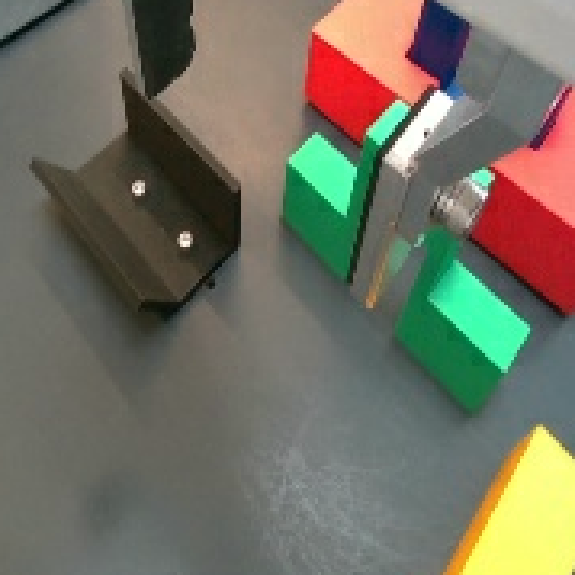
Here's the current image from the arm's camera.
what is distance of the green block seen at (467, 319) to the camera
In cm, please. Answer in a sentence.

It's 29.8 cm away.

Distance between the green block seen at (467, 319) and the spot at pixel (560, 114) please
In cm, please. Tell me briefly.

Estimated: 15.1 cm.

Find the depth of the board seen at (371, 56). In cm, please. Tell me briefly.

Approximately 37.6 cm.

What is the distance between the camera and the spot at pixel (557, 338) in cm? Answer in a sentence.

I'd estimate 35.3 cm.

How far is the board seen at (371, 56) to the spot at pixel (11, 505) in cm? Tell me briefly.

Just about 32.8 cm.

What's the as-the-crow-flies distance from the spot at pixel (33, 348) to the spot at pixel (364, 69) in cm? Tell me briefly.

Roughly 27.2 cm in a straight line.

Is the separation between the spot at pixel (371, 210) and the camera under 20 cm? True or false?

True.

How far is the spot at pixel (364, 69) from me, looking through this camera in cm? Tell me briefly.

Looks like 36.9 cm.

